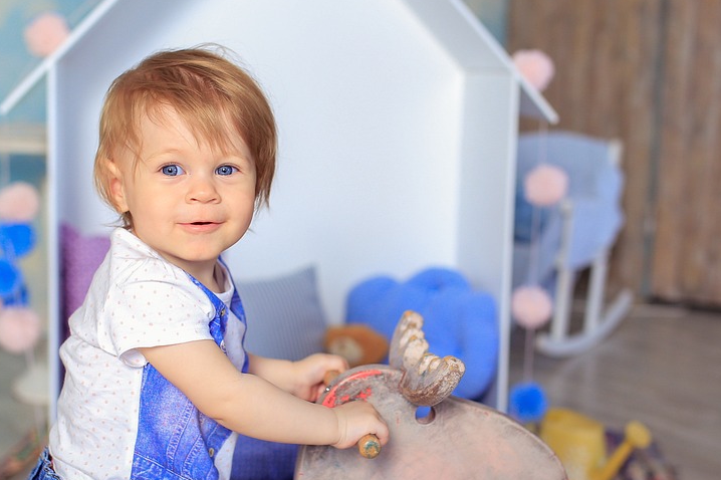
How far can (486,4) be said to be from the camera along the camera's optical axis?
15.6 ft

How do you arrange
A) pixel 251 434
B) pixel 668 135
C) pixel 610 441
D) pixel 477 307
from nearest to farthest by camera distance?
pixel 251 434 < pixel 477 307 < pixel 610 441 < pixel 668 135

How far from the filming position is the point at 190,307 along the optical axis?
3.55 feet

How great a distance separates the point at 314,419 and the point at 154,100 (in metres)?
0.37

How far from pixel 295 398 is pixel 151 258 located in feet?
0.69

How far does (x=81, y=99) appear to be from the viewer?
2.11 metres

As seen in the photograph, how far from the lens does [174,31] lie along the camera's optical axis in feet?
7.14

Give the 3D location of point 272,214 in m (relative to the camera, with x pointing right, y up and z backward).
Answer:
(-0.20, 0.06, -2.38)

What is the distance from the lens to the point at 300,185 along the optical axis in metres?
2.39

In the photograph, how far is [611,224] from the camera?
365 cm

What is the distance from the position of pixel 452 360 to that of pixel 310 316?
1.14 metres

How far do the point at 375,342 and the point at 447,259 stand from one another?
431 mm

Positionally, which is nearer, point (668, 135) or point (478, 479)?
point (478, 479)

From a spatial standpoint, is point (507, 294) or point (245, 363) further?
point (507, 294)

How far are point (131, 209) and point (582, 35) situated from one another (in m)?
3.69

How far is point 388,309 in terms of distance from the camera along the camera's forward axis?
7.60 ft

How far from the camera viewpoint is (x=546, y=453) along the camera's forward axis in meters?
1.27

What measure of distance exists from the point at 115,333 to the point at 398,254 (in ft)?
4.96

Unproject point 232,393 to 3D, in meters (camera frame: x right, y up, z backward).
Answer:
(-0.13, -0.15, -1.07)

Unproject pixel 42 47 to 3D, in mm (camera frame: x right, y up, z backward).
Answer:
(-604, 365, -2031)

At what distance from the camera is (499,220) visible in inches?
92.5

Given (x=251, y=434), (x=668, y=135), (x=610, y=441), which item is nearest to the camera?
(x=251, y=434)

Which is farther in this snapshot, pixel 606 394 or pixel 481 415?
pixel 606 394
